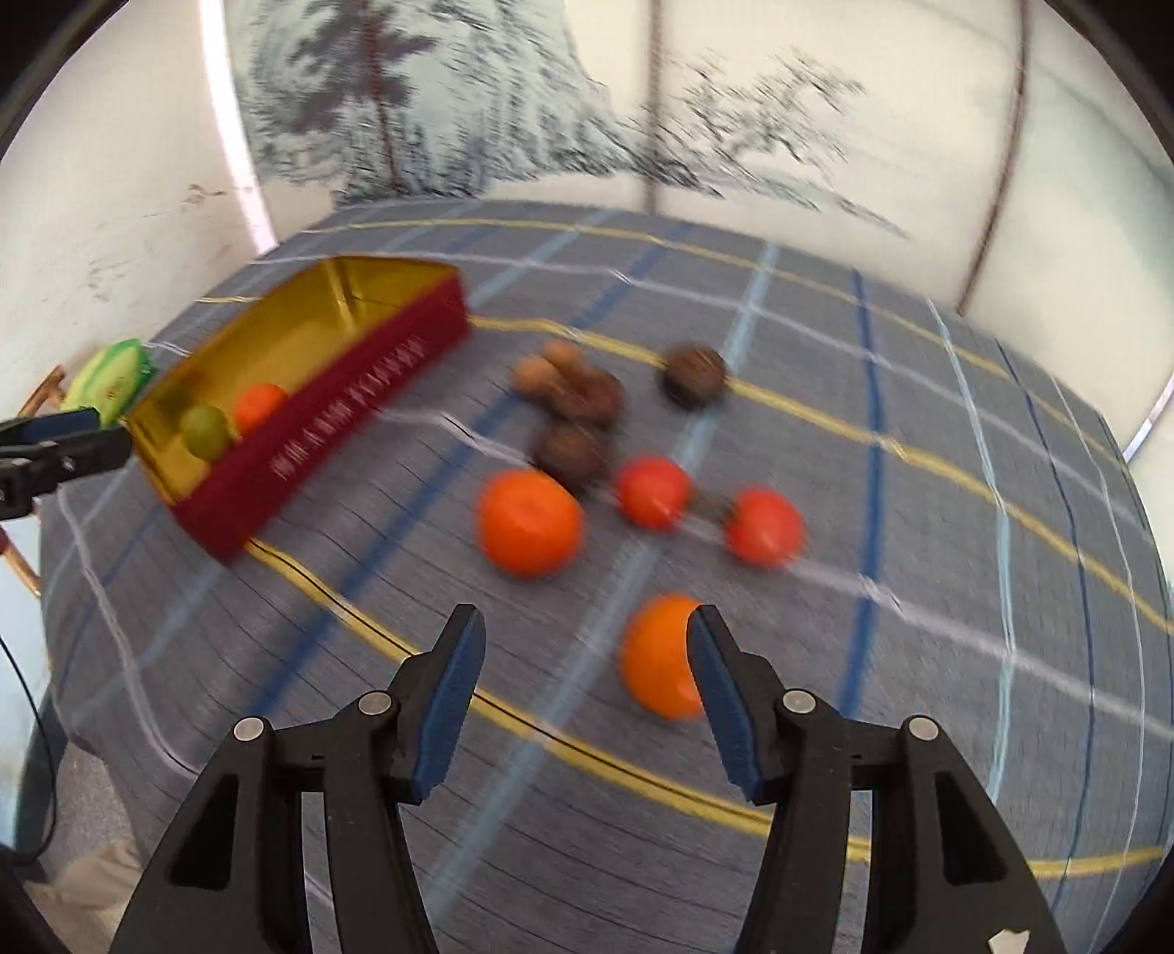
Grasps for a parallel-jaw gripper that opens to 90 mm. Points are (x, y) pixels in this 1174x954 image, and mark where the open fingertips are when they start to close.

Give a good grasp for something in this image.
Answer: [[641, 376], [741, 398]]

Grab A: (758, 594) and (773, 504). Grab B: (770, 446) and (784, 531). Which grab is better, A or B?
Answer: A

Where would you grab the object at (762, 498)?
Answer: [[741, 487], [787, 602]]

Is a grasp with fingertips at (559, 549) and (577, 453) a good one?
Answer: No

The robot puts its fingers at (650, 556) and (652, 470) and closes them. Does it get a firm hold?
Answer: Yes

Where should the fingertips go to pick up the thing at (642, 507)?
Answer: [[601, 509], [701, 507]]

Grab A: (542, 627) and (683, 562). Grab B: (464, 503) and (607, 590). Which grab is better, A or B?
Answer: B

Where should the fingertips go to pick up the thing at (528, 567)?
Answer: [[462, 556], [605, 528]]

